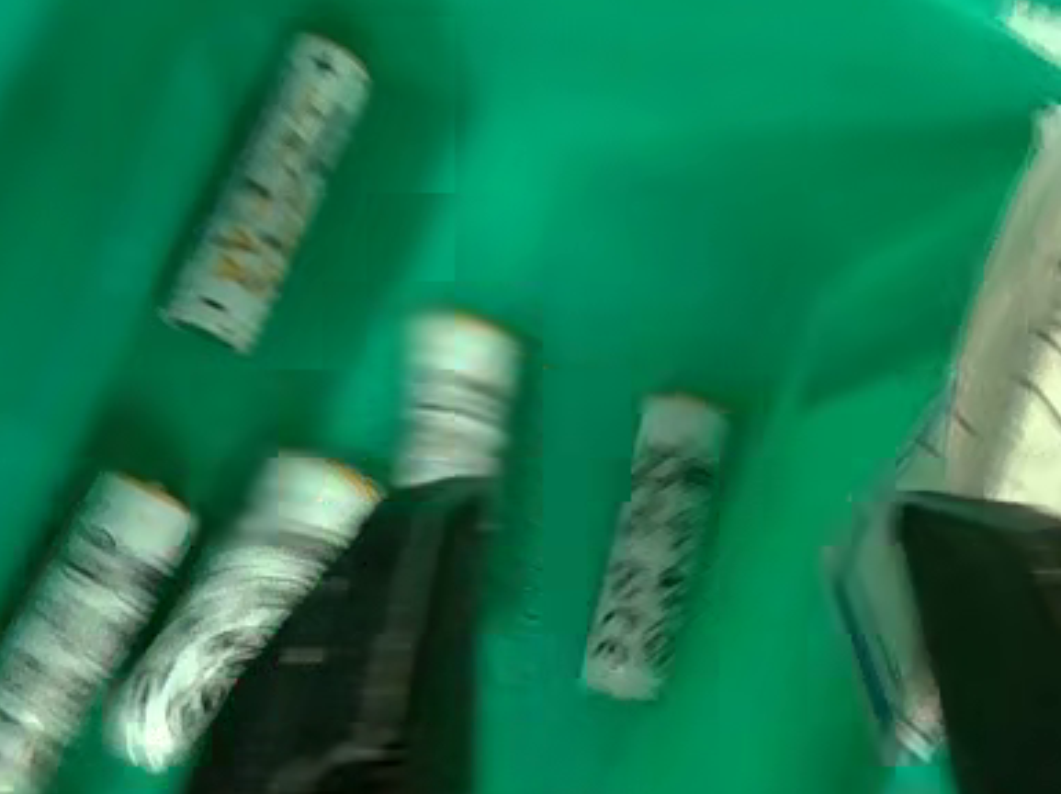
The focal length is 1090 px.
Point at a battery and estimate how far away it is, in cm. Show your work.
Position in the image: (95, 596)
Endpoints: (14, 618), (108, 675)
Span in the image = sqrt((108 - 14)^2 + (675 - 618)^2) = 110 px
Physical span ≈ 1.7 cm
Distance = focal length * physical span / span in the image = 1090 * 1.7 / 110 = 16.8 cm
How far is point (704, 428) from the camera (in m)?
0.202
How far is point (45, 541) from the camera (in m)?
0.173
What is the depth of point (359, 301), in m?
0.193
